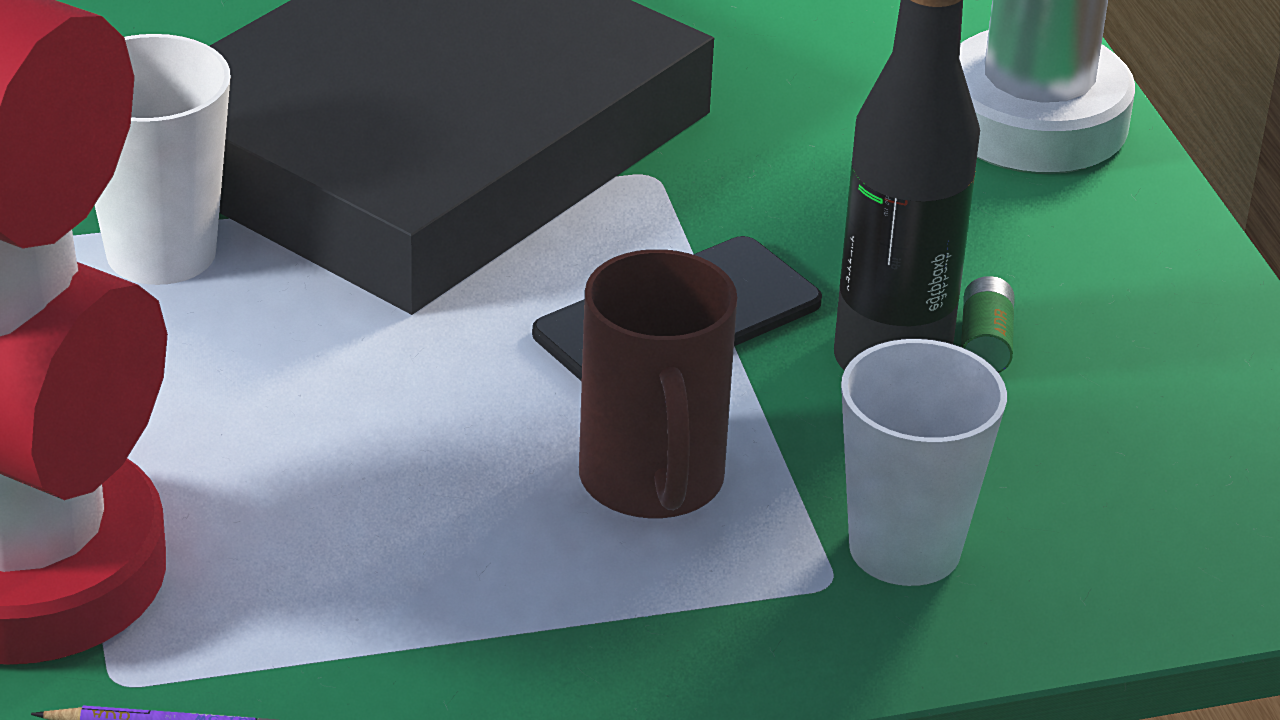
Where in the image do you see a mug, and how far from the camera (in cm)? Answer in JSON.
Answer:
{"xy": [656, 382], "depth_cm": 141.5}

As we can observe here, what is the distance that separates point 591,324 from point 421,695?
18.8 cm

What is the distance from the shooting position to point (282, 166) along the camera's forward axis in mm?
1595

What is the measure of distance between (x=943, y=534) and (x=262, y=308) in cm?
38.7

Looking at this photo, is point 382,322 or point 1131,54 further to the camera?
point 1131,54

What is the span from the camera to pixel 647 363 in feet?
4.62

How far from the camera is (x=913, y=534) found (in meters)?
1.41

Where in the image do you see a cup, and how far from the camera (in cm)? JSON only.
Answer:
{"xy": [168, 163], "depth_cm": 154.1}

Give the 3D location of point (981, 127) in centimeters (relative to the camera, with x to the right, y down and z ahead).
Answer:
(18.7, -12.8, 170.0)

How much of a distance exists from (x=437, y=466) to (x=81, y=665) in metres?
0.21

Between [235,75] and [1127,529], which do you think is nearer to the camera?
[1127,529]

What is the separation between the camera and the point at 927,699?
137.6 cm

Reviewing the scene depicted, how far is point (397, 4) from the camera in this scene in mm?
1725

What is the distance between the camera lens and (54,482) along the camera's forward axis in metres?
1.31

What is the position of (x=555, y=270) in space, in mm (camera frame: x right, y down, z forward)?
(-44, -47, 1619)

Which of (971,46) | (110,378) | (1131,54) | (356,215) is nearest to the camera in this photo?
(110,378)

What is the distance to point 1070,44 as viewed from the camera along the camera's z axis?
1.68 metres

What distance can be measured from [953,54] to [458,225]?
0.28 metres

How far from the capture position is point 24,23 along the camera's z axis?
1202 millimetres
